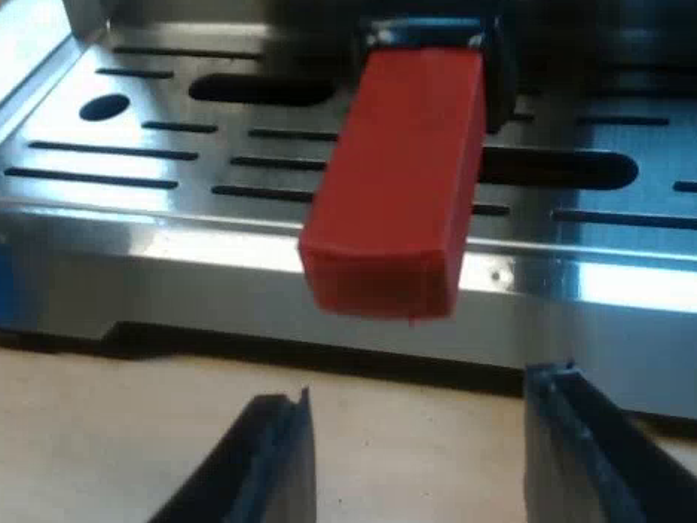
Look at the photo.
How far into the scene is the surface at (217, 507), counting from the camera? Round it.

Approximately 9 cm.

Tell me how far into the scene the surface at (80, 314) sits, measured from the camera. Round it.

Approximately 31 cm.

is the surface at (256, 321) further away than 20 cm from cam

Yes.

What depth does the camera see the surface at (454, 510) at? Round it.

Approximately 26 cm.

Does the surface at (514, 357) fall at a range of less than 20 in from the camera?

Yes.

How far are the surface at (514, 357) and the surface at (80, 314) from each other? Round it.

Approximately 14 cm.

